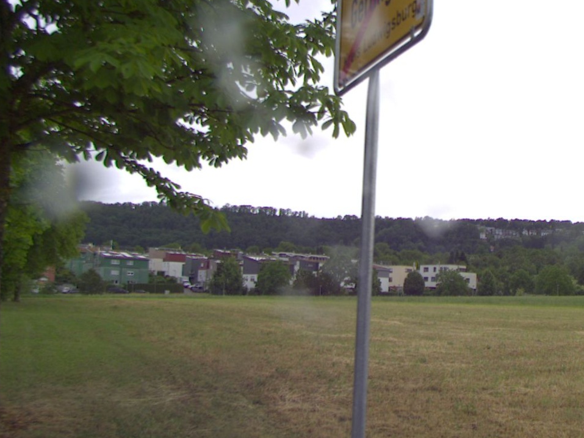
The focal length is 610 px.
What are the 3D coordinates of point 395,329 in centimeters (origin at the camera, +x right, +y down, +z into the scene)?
(288, 295, 1658)

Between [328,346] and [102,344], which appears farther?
[102,344]

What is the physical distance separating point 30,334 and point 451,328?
10809 mm

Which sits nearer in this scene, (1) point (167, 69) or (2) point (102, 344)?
(1) point (167, 69)

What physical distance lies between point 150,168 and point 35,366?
15.0 feet

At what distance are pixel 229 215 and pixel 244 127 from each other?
1.86m

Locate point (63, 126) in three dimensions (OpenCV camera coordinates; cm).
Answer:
(-202, -79, 582)

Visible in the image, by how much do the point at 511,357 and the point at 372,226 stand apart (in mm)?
7909

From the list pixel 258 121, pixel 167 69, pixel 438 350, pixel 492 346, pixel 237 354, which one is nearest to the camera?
pixel 167 69

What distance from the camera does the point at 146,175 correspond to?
5.65 m

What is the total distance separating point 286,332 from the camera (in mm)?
14751

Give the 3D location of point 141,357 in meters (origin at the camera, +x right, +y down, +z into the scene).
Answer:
(-2.30, 2.06, 9.66)

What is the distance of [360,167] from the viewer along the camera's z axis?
8.52 ft

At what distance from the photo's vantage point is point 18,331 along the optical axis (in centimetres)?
1495

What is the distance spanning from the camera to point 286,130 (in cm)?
417

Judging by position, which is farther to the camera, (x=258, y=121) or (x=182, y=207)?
(x=182, y=207)

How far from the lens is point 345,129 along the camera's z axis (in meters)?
4.08

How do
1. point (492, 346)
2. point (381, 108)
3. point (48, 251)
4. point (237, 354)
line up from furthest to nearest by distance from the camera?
1. point (48, 251)
2. point (492, 346)
3. point (237, 354)
4. point (381, 108)

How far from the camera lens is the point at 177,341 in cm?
1248

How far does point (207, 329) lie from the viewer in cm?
1593

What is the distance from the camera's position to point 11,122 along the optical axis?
17.7 feet

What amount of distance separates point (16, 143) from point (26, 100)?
4.35 ft

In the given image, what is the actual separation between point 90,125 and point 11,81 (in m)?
1.86
